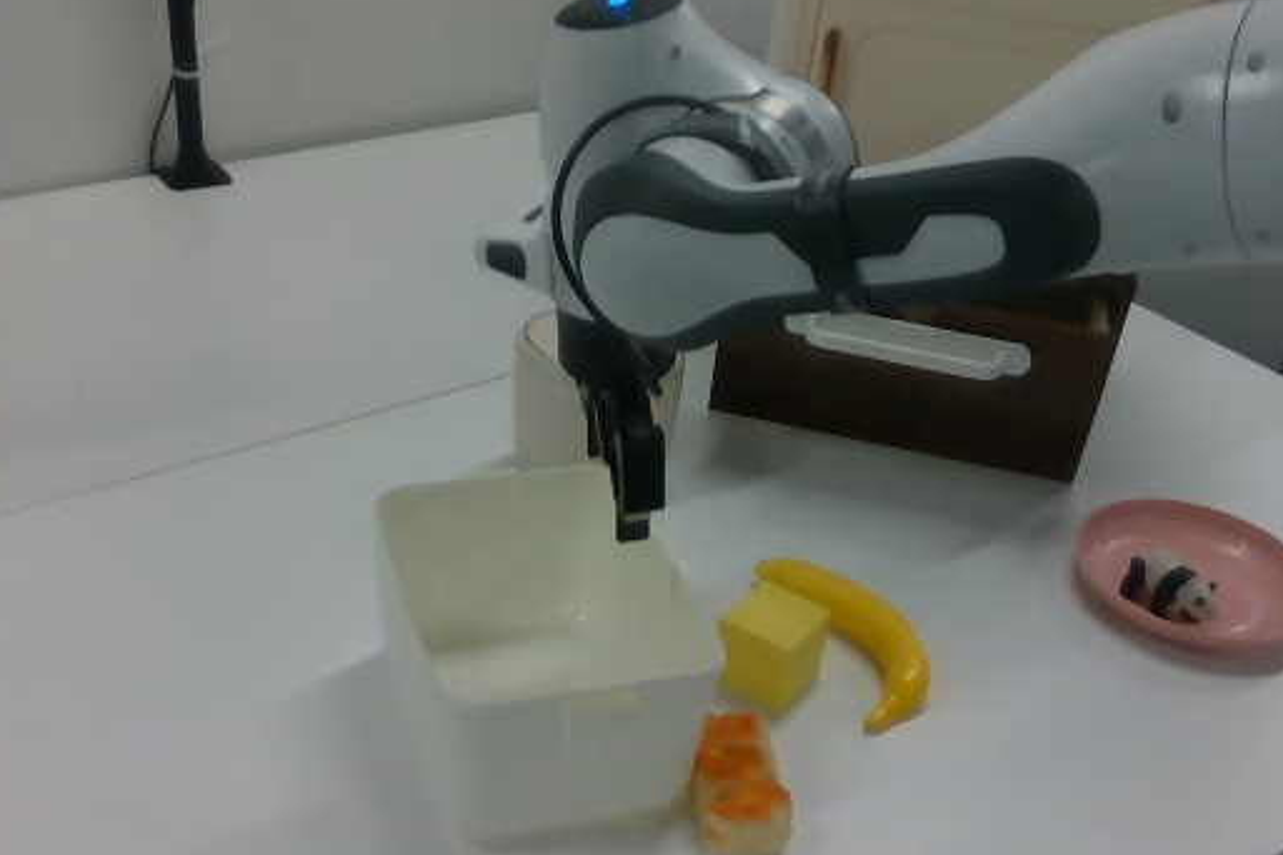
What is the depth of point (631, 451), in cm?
91.6
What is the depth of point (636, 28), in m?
0.777
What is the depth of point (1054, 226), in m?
0.640
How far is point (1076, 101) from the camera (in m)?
0.642
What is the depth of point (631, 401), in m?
0.931
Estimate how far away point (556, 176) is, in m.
0.840
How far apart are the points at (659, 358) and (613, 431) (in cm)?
5.7
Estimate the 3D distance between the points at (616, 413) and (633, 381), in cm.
2.5
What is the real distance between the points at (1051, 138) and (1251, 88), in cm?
7.8
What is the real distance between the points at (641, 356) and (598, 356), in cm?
2.6
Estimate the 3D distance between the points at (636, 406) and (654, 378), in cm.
2.0
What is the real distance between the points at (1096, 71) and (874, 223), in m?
0.112
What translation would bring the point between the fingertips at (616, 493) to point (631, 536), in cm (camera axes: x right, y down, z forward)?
0.9, 2.7, -5.0
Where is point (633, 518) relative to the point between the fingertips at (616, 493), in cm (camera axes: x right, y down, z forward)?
1.1, 1.5, -5.9
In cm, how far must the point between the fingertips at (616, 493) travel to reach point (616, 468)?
7.5
